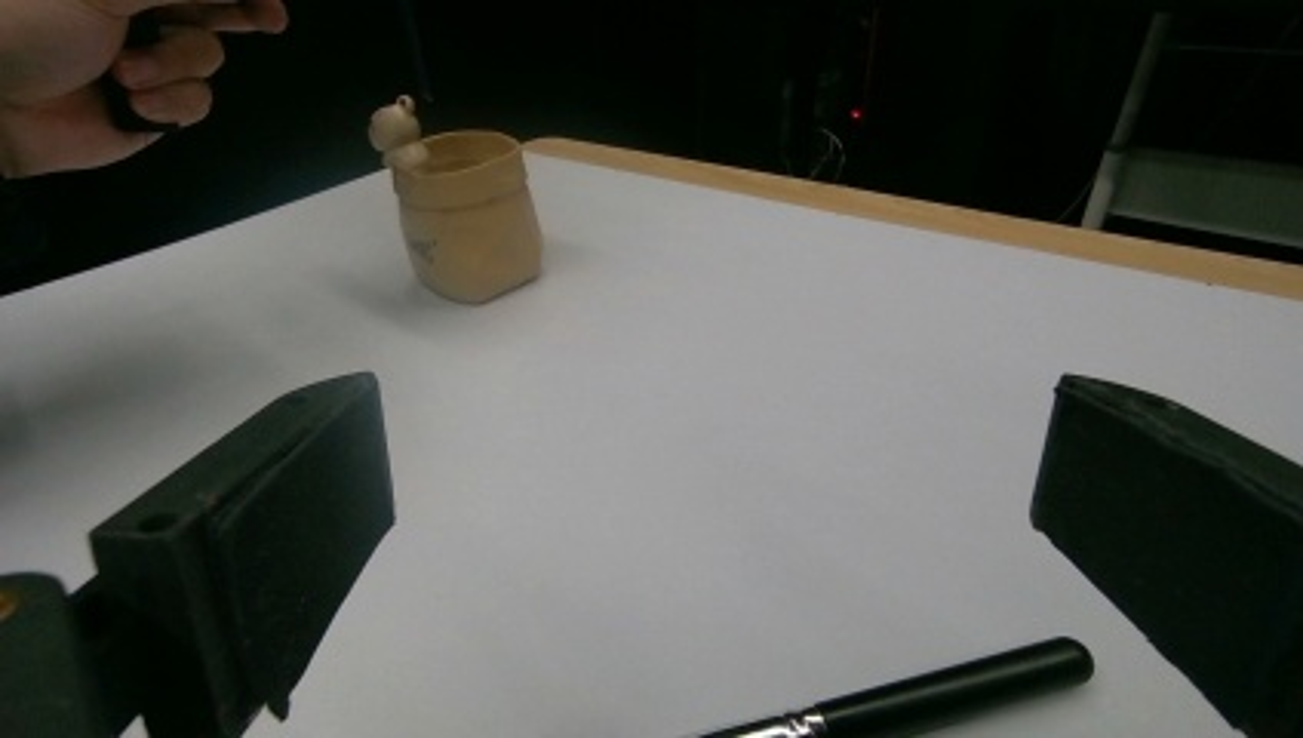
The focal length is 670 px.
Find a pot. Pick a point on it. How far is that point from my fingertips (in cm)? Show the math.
Where the fingertips would meet: pixel (702, 420), depth ~ 11.2 cm
Pot: pixel (465, 216), depth ~ 34.7 cm
Ahead = object depth - fingertip depth = 34.7 - 11.2 = 23.5 cm
Right of the fingertips ~ -10.4 cm
Down from the fingertips ~ -8.8 cm
Total distance = sqrt(ahead**2 + right**2 + down**2) = sqrt(23.5**2 + (-10.4)**2 + (-8.8)**2) = 27.2 cm
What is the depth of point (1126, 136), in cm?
132.7
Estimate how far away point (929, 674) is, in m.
0.166
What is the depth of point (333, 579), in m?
0.075
